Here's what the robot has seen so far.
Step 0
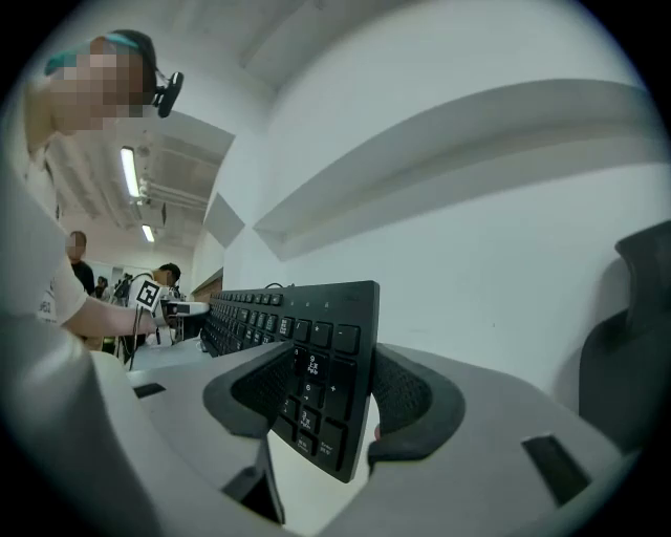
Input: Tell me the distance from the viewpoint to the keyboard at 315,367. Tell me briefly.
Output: Maybe 98 millimetres.
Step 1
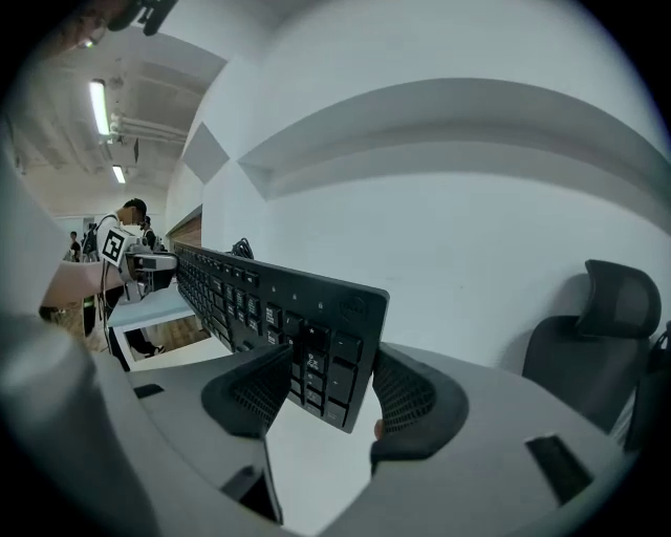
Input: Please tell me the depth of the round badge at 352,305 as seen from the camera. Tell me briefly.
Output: The round badge at 352,305 sits about 76 millimetres away.
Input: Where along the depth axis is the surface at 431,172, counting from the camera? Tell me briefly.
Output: The depth is 338 millimetres.
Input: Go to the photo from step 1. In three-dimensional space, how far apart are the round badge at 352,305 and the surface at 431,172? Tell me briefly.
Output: approx 439 millimetres
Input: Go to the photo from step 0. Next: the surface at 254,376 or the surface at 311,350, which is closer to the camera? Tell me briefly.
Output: The surface at 254,376, I think.
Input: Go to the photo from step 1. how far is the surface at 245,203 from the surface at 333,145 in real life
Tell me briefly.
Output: roughly 427 millimetres
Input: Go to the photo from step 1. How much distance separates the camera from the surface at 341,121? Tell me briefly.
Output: About 351 millimetres.
